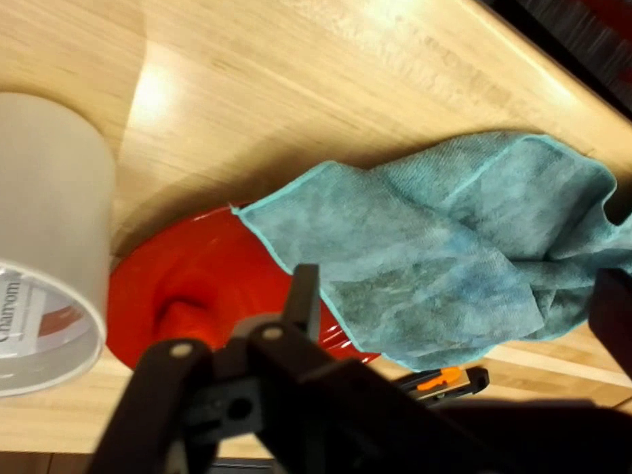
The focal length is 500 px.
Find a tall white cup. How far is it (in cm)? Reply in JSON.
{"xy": [18, 183], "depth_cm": 20.3}
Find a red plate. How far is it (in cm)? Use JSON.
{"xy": [252, 257], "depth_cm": 37.0}
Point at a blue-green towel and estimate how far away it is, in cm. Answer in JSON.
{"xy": [432, 257], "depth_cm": 35.7}
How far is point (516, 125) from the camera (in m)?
0.34
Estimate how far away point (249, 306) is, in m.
0.41
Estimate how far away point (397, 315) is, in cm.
41.1
